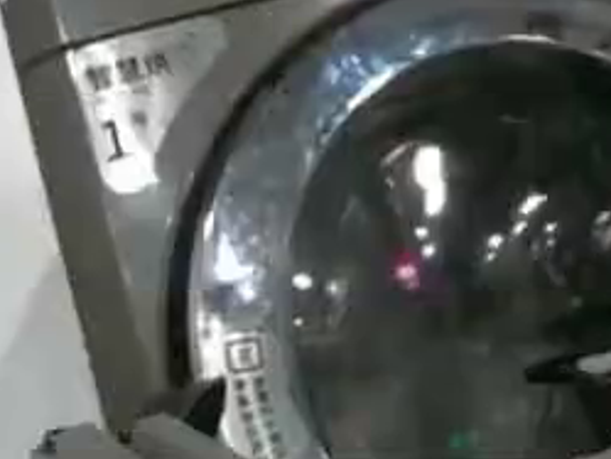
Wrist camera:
Tell me the distance from the viewpoint to the spot at (99, 138). Answer in cm. Answer in a sentence.
Looking through the camera, the spot at (99, 138) is about 61.6 centimetres away.
Let me know the depth of the spot at (550, 1). Answer in cm. Answer in a sentence.
Looking through the camera, the spot at (550, 1) is about 65.2 centimetres away.
From this vantage point, how far off is the spot at (192, 337) (cm)? Answer in a sentence.
In camera coordinates, the spot at (192, 337) has a depth of 58.6 centimetres.
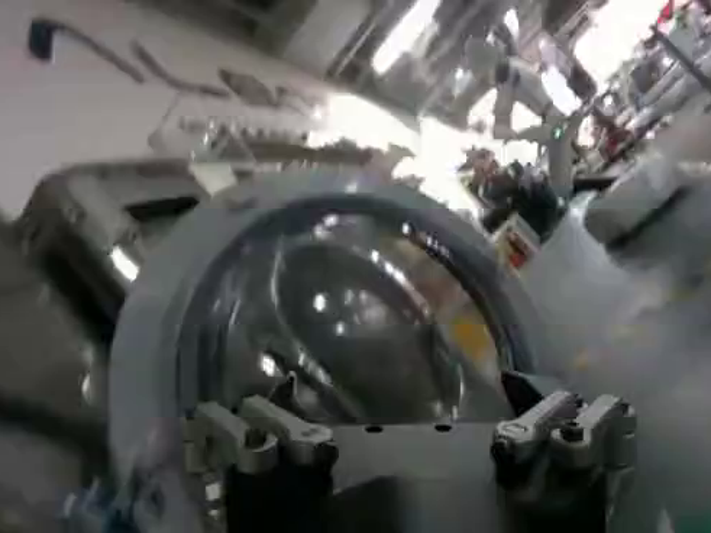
Tell me the distance from the viewpoint to the spot at (110, 200). Answer in cm. Answer in a sentence.
Looking through the camera, the spot at (110, 200) is about 69.0 centimetres away.
Let me know the depth of the spot at (656, 390). Answer in cm. Answer in a sentence.
Looking through the camera, the spot at (656, 390) is about 115.5 centimetres away.
From this vantage point, how far off is the spot at (36, 346) (cm)? Answer in a sentence.
In camera coordinates, the spot at (36, 346) has a depth of 47.9 centimetres.
